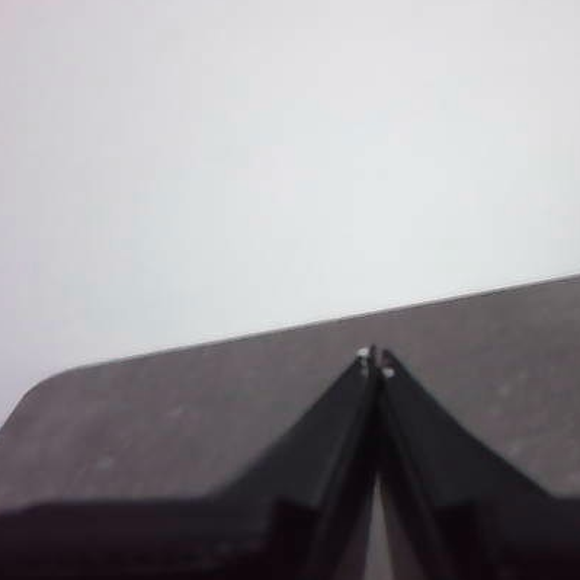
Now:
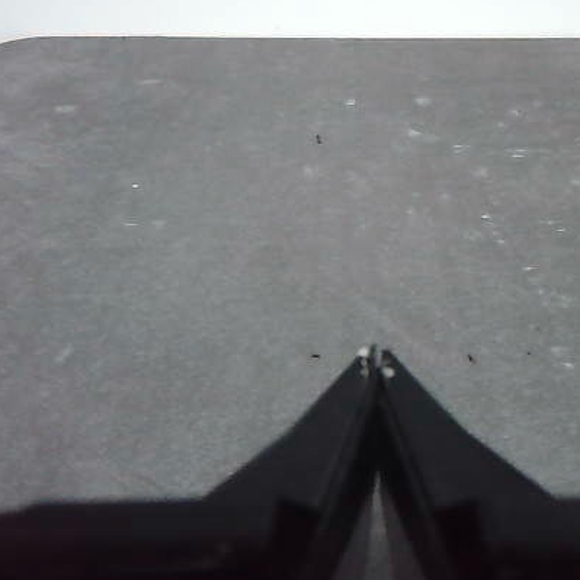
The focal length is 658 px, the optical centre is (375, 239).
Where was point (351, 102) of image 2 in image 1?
hidden
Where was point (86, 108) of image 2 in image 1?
[122, 457]
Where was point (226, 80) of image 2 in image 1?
[242, 396]
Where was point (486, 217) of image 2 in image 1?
hidden
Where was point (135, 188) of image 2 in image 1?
hidden
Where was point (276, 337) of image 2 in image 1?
out of view
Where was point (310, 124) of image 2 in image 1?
hidden
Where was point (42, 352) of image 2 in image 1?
out of view
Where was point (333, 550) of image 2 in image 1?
on the gripper
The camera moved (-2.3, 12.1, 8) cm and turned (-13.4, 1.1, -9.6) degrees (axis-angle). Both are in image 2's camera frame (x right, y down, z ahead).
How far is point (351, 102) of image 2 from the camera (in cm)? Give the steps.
In image 1: hidden, so can't triangulate
Estimated depth ≈ 57.2 cm
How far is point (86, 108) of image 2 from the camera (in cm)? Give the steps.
In image 1: (122, 457)
Lens distortion: small
Without the rotation = (122, 457) rotated by (13.4, -1.1, 9.6) degrees = (99, 253)
Shift in y = 253 − 108 = 145 px
Pixels from centre = 253 − 239 = 14 px
Depth = (focal length × move down − pixels from centre × move ahead) / shift = (658 × 12.1 − 14 × 8) / 145 = (7961.8 − 112) / 145 = 7849.8 / 145 = 54.1 cm
